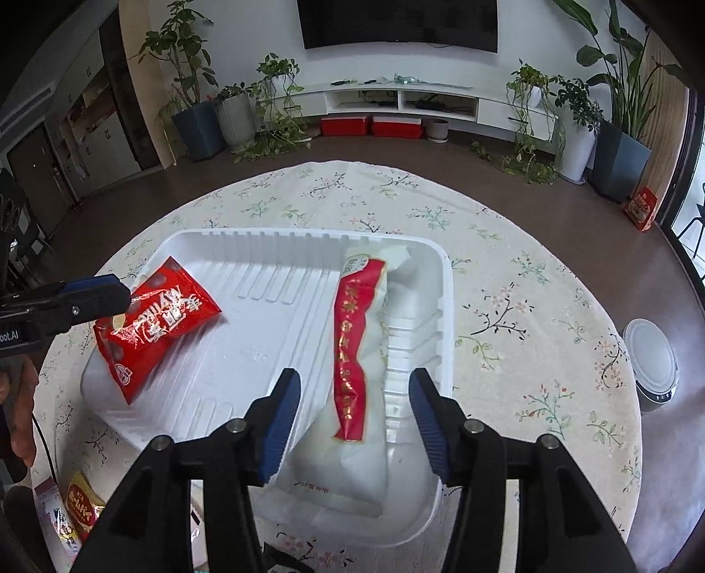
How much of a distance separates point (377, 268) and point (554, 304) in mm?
156

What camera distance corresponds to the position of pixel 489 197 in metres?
1.124

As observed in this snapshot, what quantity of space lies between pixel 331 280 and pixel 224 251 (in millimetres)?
115

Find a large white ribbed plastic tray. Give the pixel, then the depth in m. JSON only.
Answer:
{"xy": [273, 264], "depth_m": 0.230}

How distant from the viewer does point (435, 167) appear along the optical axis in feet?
4.310

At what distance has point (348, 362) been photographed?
13.0cm

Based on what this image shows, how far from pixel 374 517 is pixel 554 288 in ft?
0.733

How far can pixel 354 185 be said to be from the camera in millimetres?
302

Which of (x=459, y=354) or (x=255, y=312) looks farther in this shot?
(x=255, y=312)

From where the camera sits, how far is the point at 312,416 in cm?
15.1

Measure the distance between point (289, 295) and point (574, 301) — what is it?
0.247 meters

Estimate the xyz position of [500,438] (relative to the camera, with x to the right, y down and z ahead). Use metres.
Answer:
(0.044, 0.040, 0.065)

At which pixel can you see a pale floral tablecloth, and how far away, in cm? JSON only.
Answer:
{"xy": [506, 273], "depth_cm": 20.6}

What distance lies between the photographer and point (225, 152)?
1.895m

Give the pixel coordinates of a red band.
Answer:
(359, 348)

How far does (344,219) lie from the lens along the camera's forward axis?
26.6 cm

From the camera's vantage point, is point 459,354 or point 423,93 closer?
point 459,354

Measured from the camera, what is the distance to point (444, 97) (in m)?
1.354

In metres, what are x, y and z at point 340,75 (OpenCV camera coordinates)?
(-0.096, -1.698, 1.443)

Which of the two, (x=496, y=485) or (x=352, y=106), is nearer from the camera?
(x=496, y=485)
